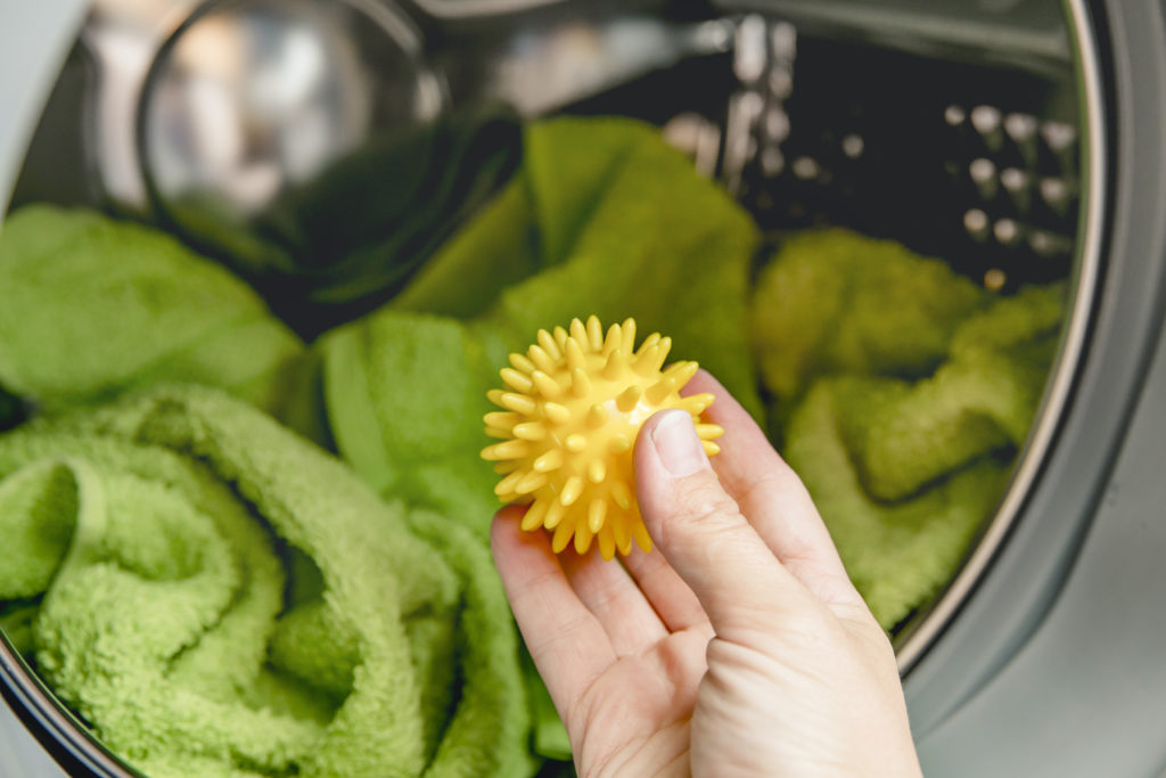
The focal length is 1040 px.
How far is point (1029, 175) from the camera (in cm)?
34.0
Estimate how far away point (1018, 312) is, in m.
0.34
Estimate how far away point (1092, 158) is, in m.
0.30
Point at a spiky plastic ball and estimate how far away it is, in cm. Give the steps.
Location: (584, 431)
Edges: (551, 547), (629, 319)
Size in pixels = sqrt((629 - 551)^2 + (547 - 319)^2) = 241 px
Actual size ≈ 6.4 cm
Depth = focal length * actual size / size in pixels = 1040 * 6.4 / 241 = 27.6 cm
